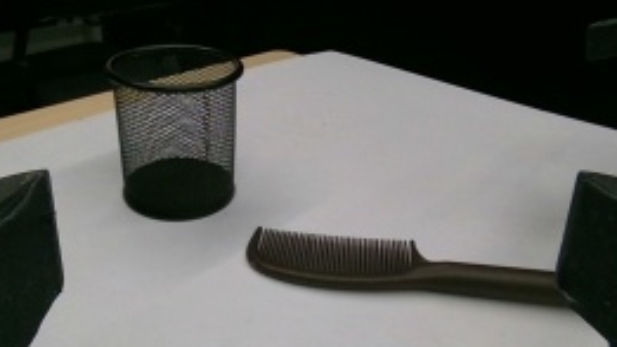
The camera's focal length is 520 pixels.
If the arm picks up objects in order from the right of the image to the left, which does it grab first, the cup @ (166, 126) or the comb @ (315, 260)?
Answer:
the comb
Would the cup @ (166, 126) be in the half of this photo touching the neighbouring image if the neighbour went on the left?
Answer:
yes
